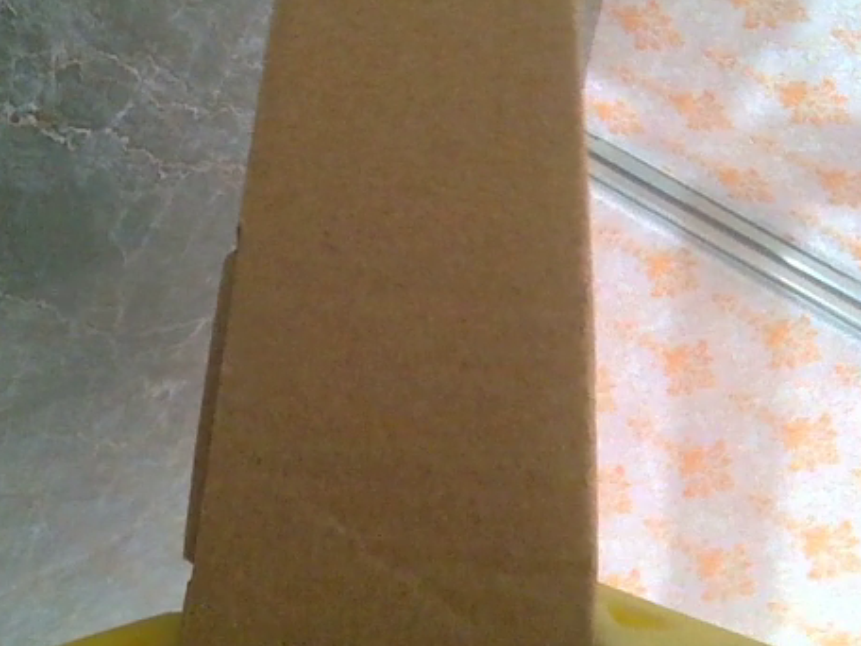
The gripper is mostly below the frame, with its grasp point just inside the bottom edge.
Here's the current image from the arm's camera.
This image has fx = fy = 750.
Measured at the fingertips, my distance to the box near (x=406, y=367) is 1.5 in.
